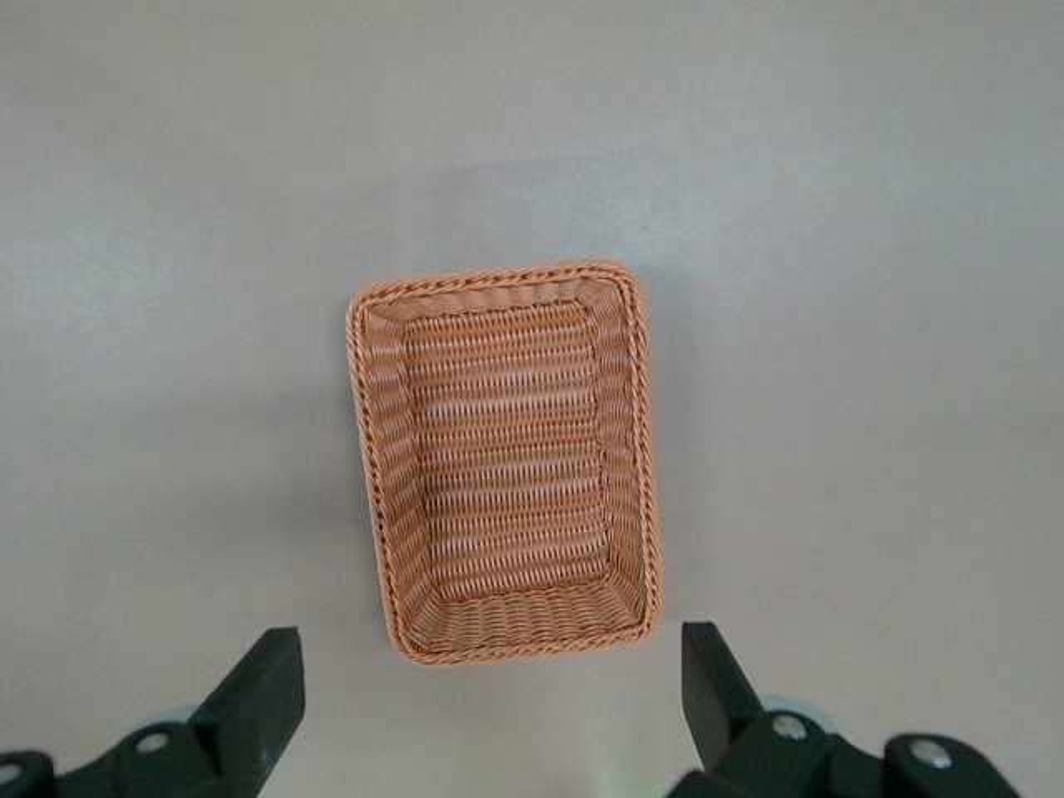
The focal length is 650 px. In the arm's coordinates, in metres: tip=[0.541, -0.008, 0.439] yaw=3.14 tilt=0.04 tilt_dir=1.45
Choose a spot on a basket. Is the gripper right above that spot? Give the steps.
Basket: pixel (501, 381)
Going straight down, the gripper lands at: (521, 394)
Error right in the image ≈ -0.019 m
Error up in the image ≈ 0.012 m
Image right, in the arm's axes = (cos(yaw), sin(yaw)) = (cos(3.14), sin(3.14)) = (-1.000, 0.002)
Image up, in the arm's axes = (-sin(yaw), cos(yaw)) = (-0.002, -1.000)
Move = error right · image right + error up · image up = -0.019 · (-1.000, 0.002) + 0.012 · (-0.002, -1.000) = (0.019, -0.012) m
Goal = tip + move = (0.541, -0.008) + (0.019, -0.012) = (0.560, -0.020) m
Length of the move = √(0.019² + (-0.012)²) = 0.022 m
Lined up (within 0.02 m)? 0.022 ≥ 0.02, so no
